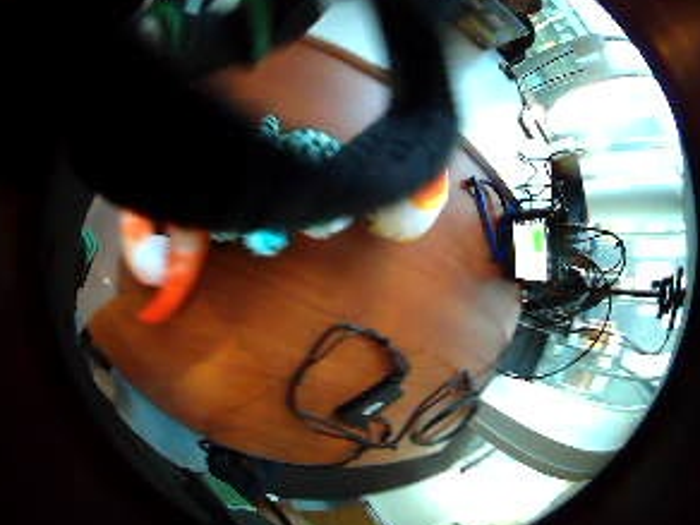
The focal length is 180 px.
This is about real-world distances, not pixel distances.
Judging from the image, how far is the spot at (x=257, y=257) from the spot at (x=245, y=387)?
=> about 14.7 cm
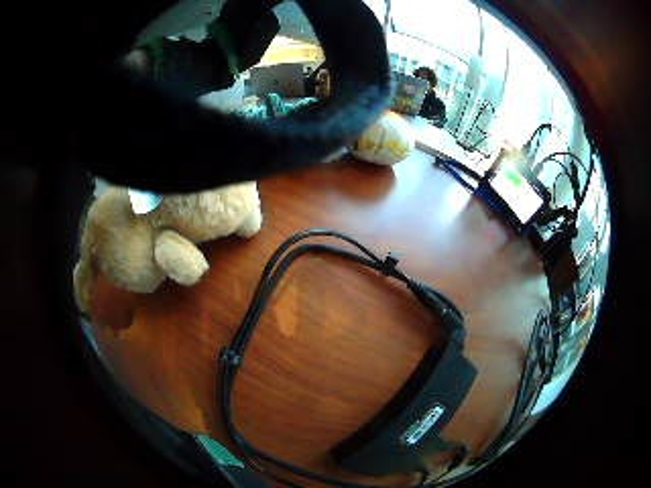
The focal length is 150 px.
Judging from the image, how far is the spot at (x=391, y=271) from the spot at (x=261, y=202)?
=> about 12.5 cm
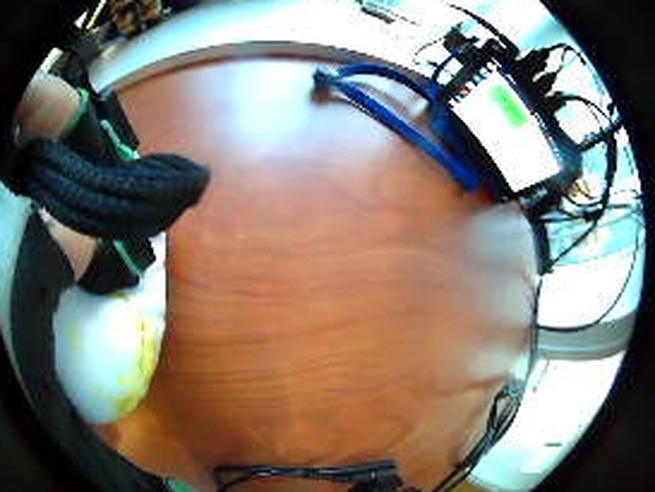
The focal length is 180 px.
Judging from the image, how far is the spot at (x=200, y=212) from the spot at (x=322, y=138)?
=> about 7.9 cm
